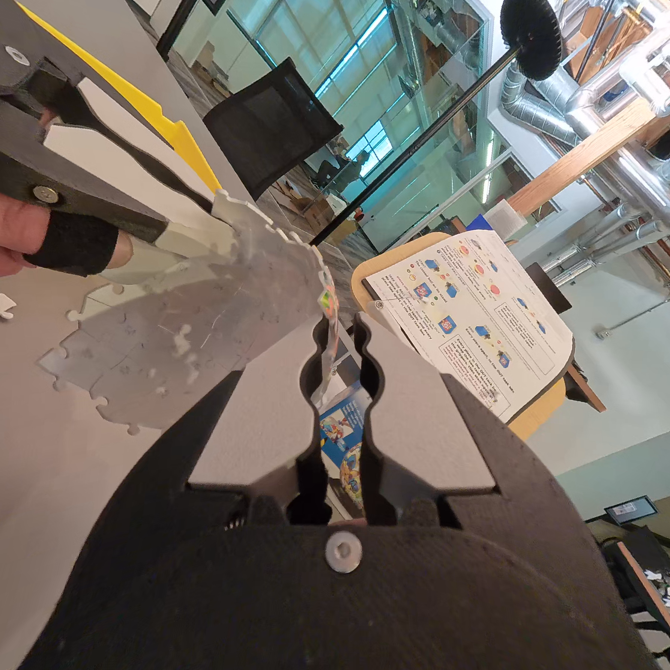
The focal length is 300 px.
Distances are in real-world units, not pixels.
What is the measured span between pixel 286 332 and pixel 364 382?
76mm

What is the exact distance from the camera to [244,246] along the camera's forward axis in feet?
0.561

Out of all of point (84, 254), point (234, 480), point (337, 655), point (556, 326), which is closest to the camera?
point (337, 655)

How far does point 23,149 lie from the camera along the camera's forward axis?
9.6cm

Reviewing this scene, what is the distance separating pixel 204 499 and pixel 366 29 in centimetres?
673.3

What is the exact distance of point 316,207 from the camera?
13.601 feet

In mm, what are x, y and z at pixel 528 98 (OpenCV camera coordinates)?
(1937, -2340, 3049)

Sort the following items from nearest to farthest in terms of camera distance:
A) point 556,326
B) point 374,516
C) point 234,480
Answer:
point 234,480 < point 374,516 < point 556,326

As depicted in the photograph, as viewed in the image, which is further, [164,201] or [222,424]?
[164,201]

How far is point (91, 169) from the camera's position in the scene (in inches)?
4.44

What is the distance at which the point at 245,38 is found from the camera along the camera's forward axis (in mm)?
4201

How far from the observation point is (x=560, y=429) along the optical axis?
12.792 feet

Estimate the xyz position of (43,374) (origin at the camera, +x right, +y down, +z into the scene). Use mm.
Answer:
(-217, 31, 231)

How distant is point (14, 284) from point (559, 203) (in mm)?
4477

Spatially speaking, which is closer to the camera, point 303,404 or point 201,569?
point 201,569

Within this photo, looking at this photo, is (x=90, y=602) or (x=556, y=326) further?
(x=556, y=326)

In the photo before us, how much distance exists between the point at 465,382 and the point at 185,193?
0.401 meters

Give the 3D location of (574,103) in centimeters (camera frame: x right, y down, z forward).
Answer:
(191.7, -183.9, 243.2)

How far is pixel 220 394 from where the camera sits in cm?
8.6

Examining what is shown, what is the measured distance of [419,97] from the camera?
12.110 ft

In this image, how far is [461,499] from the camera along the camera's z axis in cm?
6.0

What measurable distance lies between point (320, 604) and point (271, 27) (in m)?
6.118

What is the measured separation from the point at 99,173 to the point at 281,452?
0.122 meters
